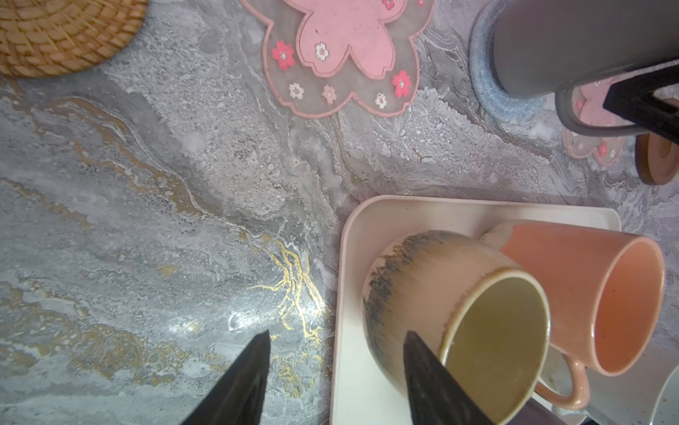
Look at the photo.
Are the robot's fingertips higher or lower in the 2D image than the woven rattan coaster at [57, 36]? The robot's fingertips are lower in the 2D image.
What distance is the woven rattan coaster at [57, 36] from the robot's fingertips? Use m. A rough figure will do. The Euclidean distance from the gripper fingertips to the woven rattan coaster at [57, 36] is 0.19 m.
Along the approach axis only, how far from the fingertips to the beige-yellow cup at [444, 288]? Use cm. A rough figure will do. Along where the gripper points, the separation between its tips and the beige-yellow cup at [444, 288] is 3 cm.
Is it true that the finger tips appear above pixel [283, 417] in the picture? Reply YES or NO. YES.
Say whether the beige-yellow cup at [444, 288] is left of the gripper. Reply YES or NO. NO
